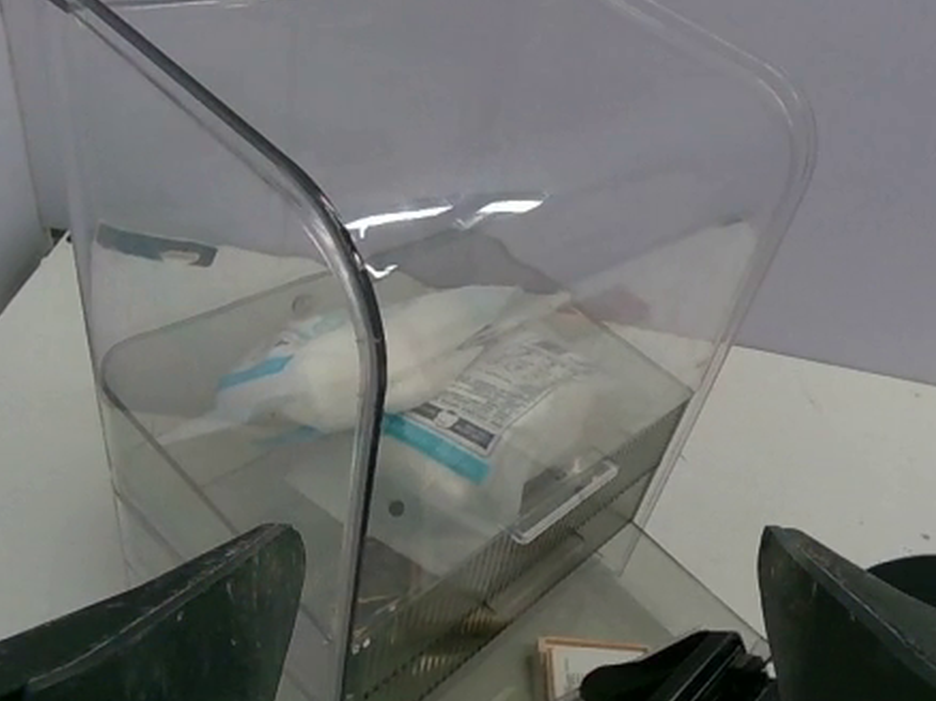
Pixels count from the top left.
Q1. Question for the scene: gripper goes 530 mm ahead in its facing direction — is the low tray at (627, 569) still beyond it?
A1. no

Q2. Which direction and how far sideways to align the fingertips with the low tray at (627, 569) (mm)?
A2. right 51 mm

